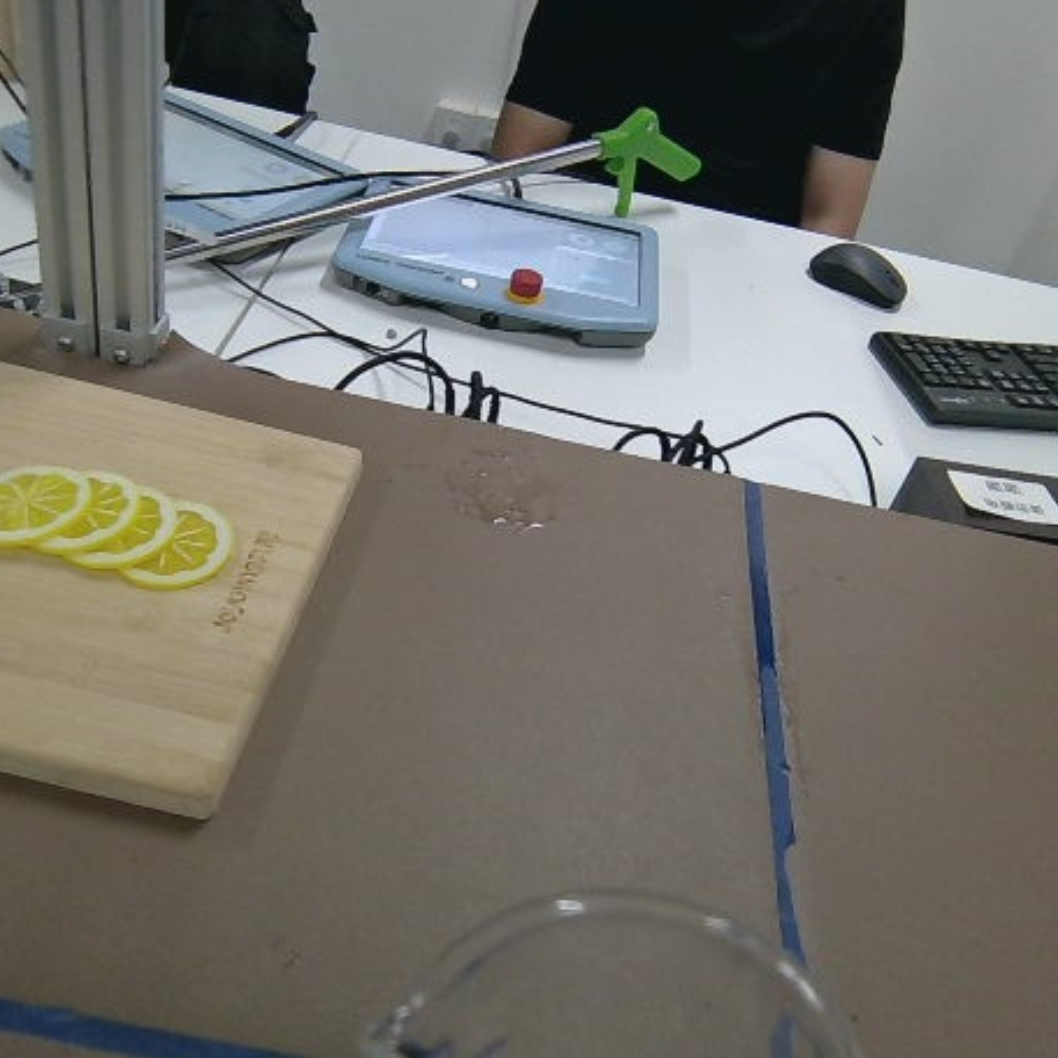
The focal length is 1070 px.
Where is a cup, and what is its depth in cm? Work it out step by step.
Location: (597, 991)
Edge pixels: (411, 993), (817, 993)
Size in pixels = 817 − 411 = 406 px
Real size ≈ 15.3 cm
Depth = focal length × real size / size in pixels = 1070 × 15.3 / 406 = 40.3 cm
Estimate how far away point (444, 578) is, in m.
0.553
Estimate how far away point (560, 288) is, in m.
0.978
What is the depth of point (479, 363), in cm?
91.1
